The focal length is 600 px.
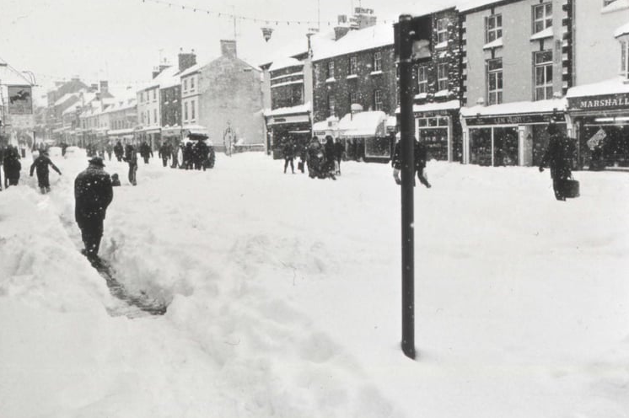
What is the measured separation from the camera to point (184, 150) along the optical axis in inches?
1173

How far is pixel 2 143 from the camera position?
31.5 meters

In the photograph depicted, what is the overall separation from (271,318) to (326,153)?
1601 centimetres

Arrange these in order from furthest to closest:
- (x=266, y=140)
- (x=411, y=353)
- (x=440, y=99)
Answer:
(x=266, y=140) → (x=440, y=99) → (x=411, y=353)

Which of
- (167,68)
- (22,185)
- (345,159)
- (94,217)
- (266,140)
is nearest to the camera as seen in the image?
(94,217)

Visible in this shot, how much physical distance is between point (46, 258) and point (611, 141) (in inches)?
883

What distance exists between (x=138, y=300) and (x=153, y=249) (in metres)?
1.94

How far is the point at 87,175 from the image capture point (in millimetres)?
9472

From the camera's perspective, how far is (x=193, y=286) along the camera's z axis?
6959mm

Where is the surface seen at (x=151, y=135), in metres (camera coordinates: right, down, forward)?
(-19.07, -8.62, 70.04)

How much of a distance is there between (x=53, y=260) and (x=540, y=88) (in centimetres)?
2467

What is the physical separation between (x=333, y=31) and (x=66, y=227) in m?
34.2

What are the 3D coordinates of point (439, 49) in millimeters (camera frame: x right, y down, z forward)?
(6795, -8672, 32541)

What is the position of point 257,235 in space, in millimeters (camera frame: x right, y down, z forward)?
(-783, 365, 8249)

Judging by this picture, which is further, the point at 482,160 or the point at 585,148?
the point at 482,160

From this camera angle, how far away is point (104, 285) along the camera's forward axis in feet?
24.5

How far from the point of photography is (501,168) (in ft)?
82.1

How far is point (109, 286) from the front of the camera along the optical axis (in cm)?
802

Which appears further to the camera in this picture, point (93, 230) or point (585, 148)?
point (585, 148)

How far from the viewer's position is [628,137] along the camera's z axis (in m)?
23.1

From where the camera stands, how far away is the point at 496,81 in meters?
29.6

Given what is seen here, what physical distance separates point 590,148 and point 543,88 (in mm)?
4102

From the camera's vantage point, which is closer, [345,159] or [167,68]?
[345,159]
